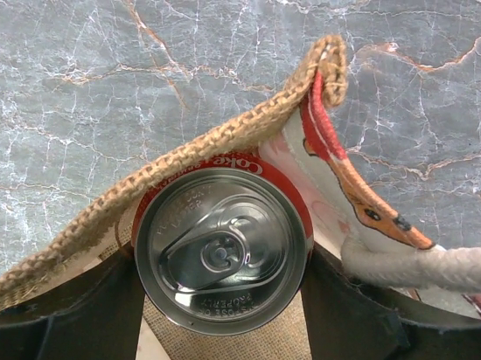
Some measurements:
Estimate the silver lid at (221, 246)'s real width, not how big it looks in the image.
2.2 inches
